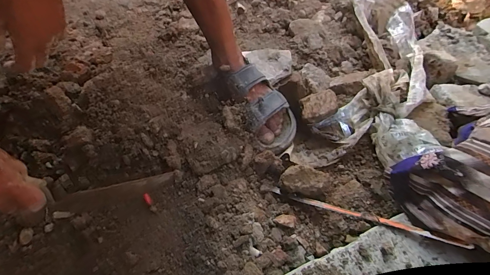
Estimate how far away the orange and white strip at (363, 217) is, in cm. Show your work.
Opposite edges: (270, 189), (474, 247)
Actual size ≈ 30.7 cm
Apparent size = √((474 − 270)² + (247 − 189)²) = 212 px
Focal length ≈ 300 px
Distance = focal length × actual size ÷ apparent size = 300 × 30.7 ÷ 212 = 43.4 cm
